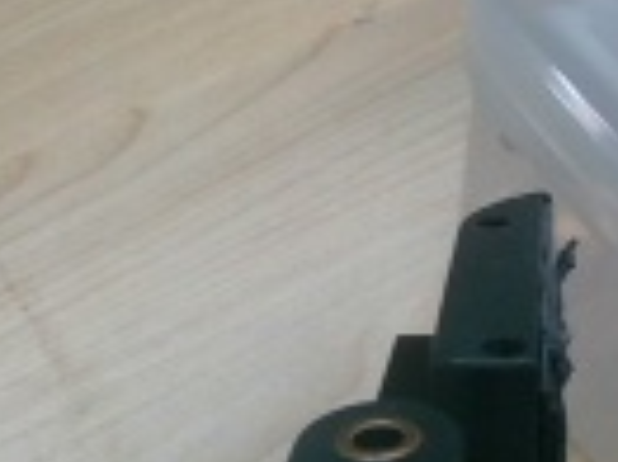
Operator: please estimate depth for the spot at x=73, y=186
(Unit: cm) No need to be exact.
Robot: 31cm.
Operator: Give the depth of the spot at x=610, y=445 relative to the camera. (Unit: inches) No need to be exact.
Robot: 10in.
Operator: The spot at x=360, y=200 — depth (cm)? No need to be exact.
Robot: 31cm.
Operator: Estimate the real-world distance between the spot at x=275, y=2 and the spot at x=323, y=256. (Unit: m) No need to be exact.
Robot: 0.09m.
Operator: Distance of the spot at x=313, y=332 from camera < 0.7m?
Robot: Yep.
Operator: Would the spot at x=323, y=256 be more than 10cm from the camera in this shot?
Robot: Yep.
